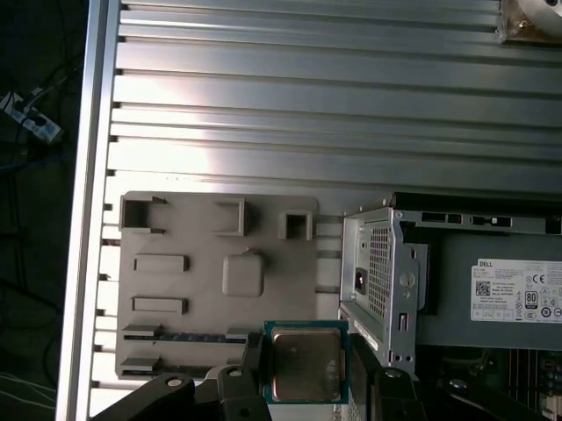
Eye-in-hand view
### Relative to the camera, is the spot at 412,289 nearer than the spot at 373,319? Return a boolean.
true

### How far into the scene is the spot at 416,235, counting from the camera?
8.9 in

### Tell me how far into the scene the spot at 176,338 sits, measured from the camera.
14.5 in

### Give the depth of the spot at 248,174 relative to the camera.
15.8 in

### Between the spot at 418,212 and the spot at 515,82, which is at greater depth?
the spot at 515,82

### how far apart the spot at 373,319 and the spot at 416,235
4.2 in

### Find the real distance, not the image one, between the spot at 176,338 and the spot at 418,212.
11.0 in

